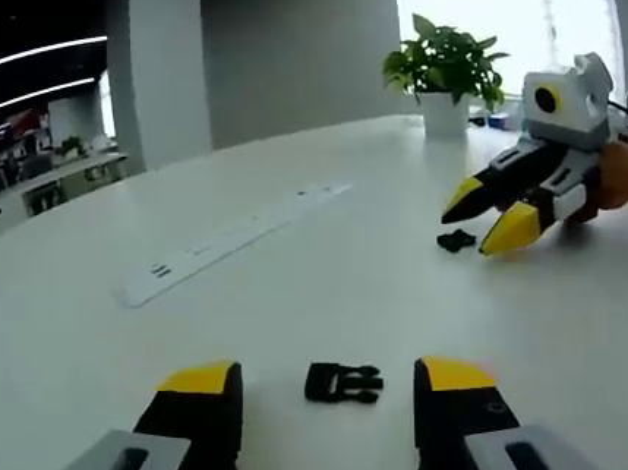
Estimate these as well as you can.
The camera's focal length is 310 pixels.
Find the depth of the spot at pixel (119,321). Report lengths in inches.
7.0 inches
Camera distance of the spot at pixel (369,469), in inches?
3.5 inches
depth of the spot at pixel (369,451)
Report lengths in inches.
3.8 inches
